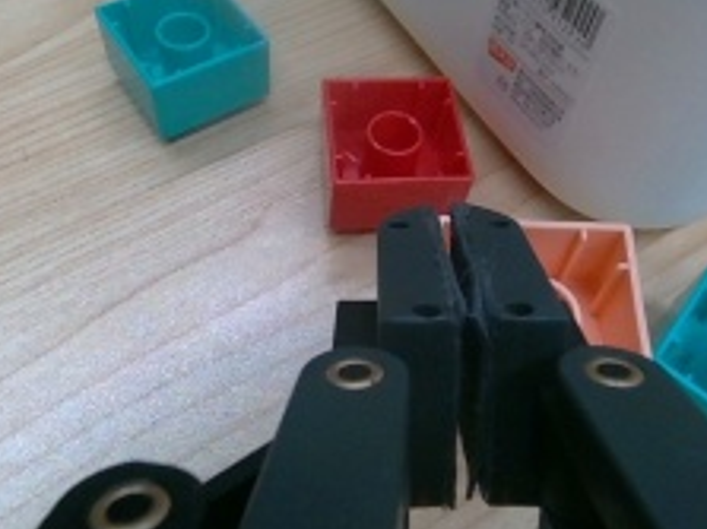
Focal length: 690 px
Relative to the camera, the spot at pixel (175, 58) sits at a depth of 6.6 inches.
The distance from the camera to the orange brick at (594, 286) comes out to 5.9 inches.
The spot at pixel (451, 178) sits 5.9 inches from the camera.
The vector from the spot at pixel (267, 30) to the orange brick at (594, 286) has a length of 4.7 inches.
